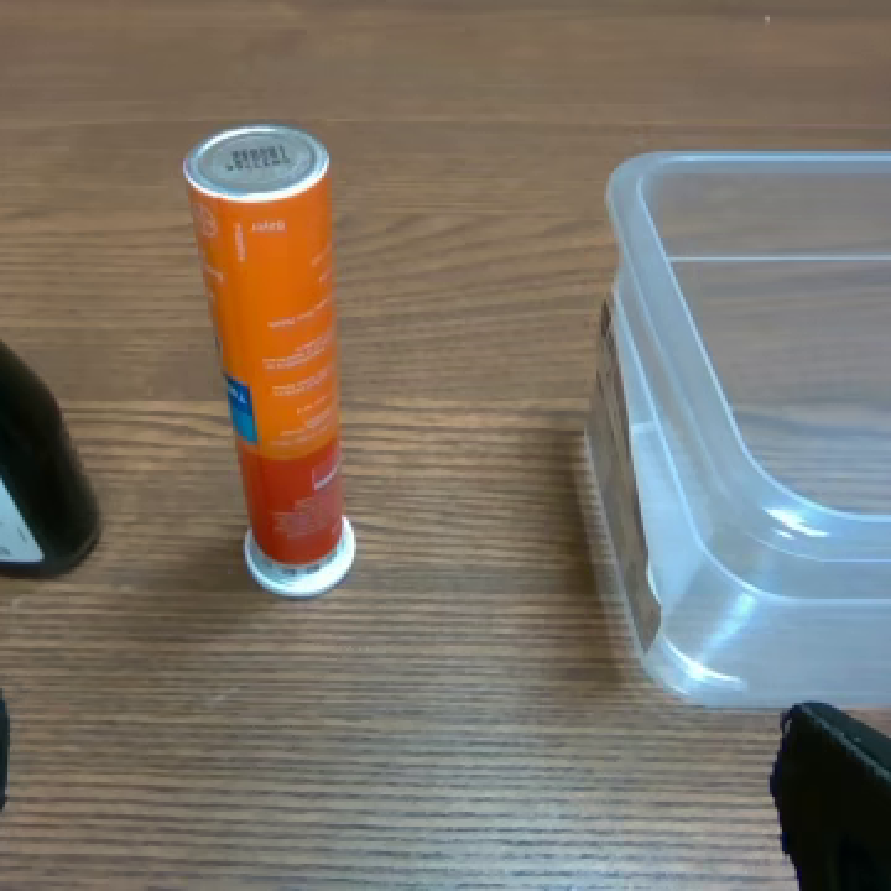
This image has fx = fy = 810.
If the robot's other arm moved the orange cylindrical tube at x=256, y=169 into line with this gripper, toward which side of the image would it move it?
Right.
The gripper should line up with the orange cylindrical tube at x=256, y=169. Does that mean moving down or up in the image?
Up.
